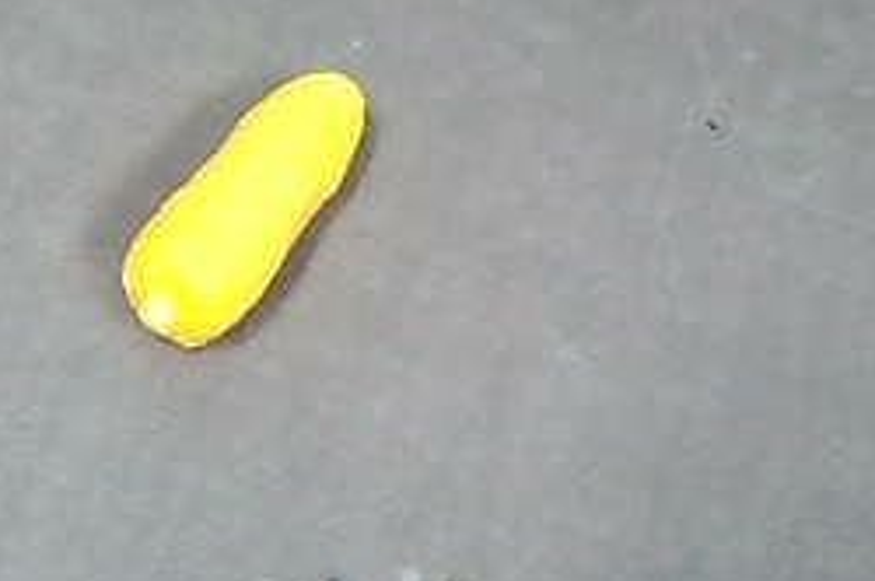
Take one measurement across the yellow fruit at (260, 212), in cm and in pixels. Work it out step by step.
Actual size ≈ 4.2 cm
Opposite edges: (203, 163), (298, 245)
Size in the image = √((298 − 203)² + (245 − 163)²) = 125 px
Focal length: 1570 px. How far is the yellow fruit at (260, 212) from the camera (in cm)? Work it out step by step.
Depth = focal length × actual size / size in the image = 1570 × 4.2 / 125 = 52.8 cm
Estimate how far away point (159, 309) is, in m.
0.51
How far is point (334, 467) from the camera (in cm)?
51.9
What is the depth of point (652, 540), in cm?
53.4
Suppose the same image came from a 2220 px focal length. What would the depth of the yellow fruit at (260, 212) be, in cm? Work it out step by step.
Depth = focal length × actual size / size in the image = 2220 × 4.2 / 125 = 74.6 cm
